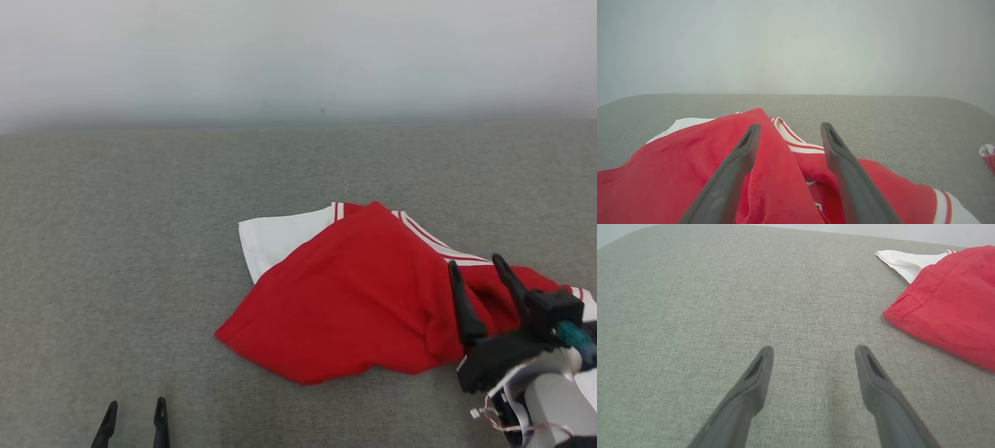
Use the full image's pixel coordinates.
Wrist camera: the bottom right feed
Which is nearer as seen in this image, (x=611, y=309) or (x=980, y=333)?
(x=980, y=333)

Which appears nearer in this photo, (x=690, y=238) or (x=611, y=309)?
(x=611, y=309)

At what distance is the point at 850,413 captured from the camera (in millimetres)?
135

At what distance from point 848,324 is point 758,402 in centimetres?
12.6

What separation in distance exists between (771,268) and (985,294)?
228 mm

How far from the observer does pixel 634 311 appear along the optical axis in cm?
19.6

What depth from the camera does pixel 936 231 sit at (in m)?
0.536

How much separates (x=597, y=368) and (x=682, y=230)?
0.898ft

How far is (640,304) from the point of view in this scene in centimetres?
20.3

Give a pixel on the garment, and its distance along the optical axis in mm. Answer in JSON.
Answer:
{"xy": [988, 307], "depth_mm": 175}

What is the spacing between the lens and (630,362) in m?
0.160

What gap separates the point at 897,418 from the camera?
0.216ft

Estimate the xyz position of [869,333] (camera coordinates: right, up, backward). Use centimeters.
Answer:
(6.6, 0.3, -18.0)

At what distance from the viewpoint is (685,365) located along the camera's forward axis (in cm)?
15.8

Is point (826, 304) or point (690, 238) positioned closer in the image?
point (826, 304)

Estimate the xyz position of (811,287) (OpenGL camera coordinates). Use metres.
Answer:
(0.018, 0.052, -0.223)

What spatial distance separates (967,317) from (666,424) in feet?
0.839

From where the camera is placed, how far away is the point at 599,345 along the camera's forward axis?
17.0cm
